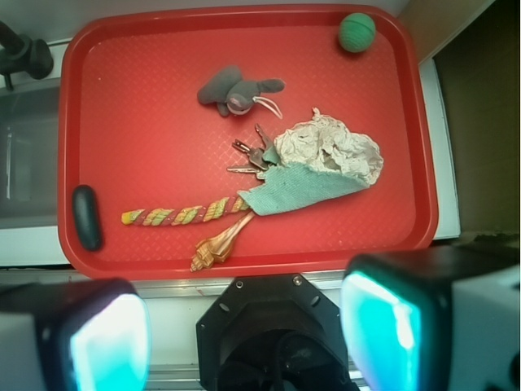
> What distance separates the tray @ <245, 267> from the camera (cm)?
Close to 27.7 centimeters.
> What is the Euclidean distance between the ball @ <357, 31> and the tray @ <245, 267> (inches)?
11.5 inches or so.
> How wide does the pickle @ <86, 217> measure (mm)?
25 millimeters or so.
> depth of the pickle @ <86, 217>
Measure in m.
It's about 0.279 meters away.
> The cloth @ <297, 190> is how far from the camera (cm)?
Depth: 28.5 centimeters.
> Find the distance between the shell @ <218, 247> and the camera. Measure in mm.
279 millimeters.
